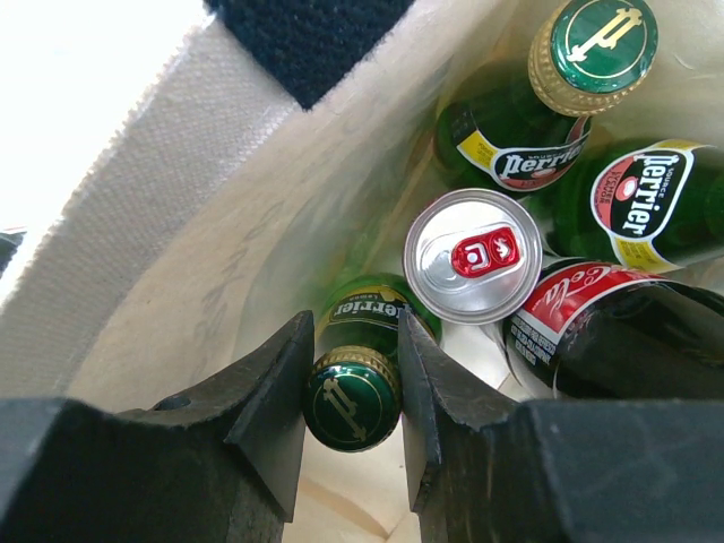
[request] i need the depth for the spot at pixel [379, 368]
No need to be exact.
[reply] 9 cm.
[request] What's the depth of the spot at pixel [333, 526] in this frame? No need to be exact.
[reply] 9 cm, roughly.
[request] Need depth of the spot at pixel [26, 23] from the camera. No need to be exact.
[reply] Approximately 31 cm.
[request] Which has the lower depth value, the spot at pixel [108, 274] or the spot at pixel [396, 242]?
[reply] I'd say the spot at pixel [108, 274].
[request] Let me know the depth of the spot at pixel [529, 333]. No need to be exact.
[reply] Roughly 16 cm.
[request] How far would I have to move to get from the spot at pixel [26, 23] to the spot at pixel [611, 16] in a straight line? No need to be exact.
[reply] Best guess: 37 cm.
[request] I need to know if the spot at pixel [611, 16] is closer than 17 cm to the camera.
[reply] Yes
